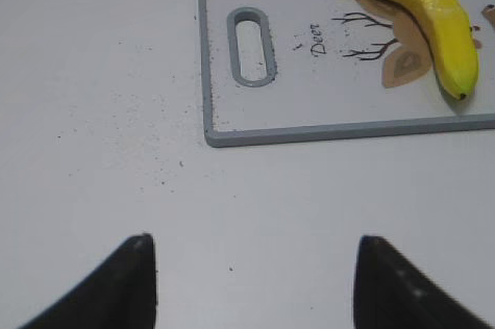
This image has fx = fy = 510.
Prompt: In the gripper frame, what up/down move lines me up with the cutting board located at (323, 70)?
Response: 3.3 centimetres down.

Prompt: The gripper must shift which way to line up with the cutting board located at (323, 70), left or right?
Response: Right.

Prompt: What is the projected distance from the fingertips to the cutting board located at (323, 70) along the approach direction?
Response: 36.2 centimetres.

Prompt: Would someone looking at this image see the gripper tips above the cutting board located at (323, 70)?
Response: No.

